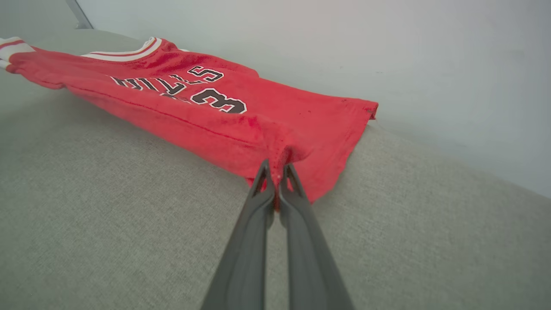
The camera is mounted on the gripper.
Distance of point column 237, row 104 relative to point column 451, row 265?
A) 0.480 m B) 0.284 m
B

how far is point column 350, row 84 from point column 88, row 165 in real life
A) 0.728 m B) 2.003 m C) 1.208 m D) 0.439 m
D

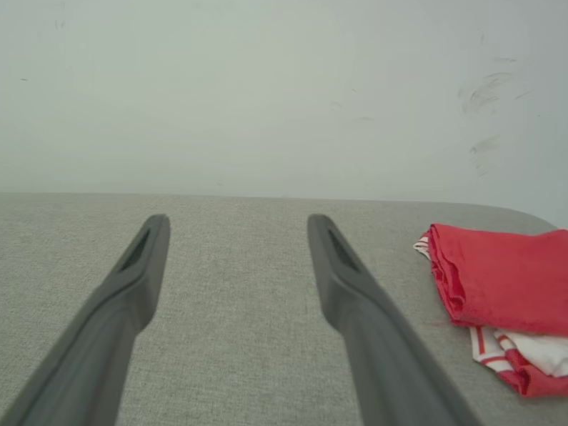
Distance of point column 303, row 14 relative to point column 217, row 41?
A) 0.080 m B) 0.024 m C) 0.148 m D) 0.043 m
C

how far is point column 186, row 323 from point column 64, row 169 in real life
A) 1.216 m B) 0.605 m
B

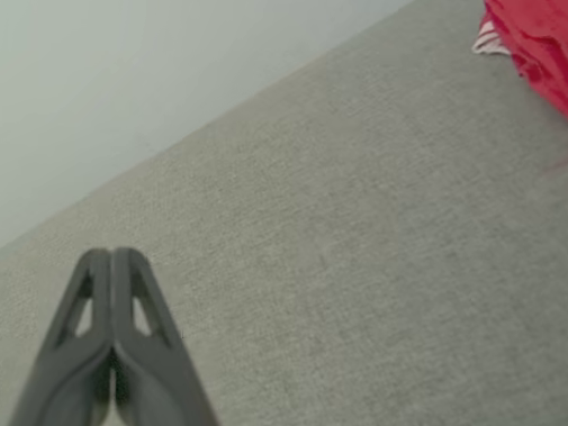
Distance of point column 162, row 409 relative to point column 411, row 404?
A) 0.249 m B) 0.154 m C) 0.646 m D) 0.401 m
B

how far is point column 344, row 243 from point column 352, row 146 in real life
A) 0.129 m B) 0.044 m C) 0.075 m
C

